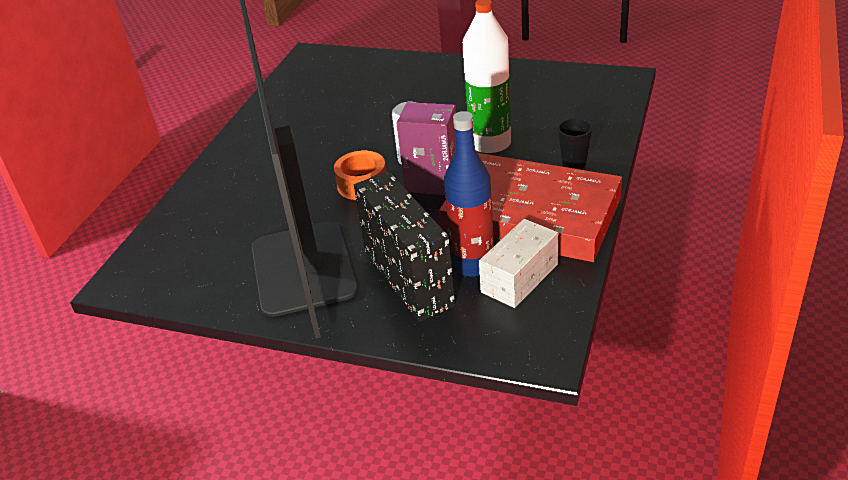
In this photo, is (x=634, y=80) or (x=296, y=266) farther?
(x=634, y=80)

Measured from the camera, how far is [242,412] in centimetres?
213.6

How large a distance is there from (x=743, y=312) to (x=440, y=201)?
650 mm

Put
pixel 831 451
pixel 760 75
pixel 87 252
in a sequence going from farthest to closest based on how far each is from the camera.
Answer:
pixel 760 75, pixel 87 252, pixel 831 451

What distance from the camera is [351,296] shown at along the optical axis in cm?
150.9

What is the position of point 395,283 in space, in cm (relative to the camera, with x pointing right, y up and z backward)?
(-4.9, -7.4, -149.7)

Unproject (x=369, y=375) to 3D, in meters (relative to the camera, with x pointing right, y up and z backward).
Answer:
(-0.136, -0.338, -2.191)

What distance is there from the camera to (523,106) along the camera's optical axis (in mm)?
1944

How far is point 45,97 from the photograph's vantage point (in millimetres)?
2567

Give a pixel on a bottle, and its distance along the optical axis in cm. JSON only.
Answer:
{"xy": [468, 201], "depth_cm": 142.4}

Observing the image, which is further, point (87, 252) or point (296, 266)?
point (87, 252)

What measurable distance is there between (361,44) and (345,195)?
1.981m

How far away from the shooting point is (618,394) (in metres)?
2.075

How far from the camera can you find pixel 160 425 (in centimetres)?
212.7

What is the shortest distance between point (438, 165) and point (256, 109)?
577 millimetres

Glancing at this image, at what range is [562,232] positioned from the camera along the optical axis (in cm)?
151.9

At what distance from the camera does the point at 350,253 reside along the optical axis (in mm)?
1606

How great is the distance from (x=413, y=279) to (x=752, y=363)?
0.552 meters
